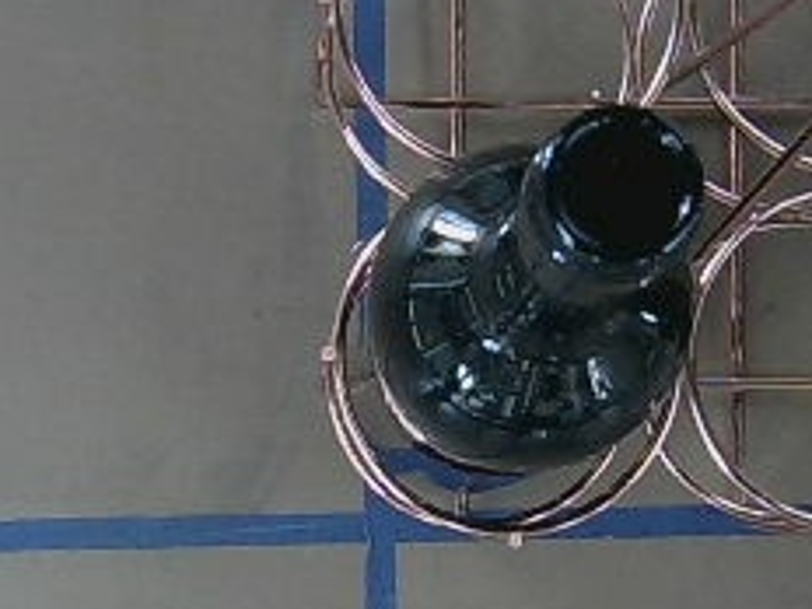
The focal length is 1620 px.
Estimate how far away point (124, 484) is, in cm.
50.7
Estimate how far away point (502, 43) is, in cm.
50.7
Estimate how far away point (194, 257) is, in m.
0.506
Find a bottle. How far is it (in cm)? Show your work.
Pixel: (568, 379)
Opposite edges: (493, 152), (608, 445)
Apparent size = √((608 - 493)² + (445 - 152)²) = 315 px
True size ≈ 6.7 cm
Distance from the camera = focal length · true size / apparent size = 1620 · 6.7 / 315 = 34.5 cm
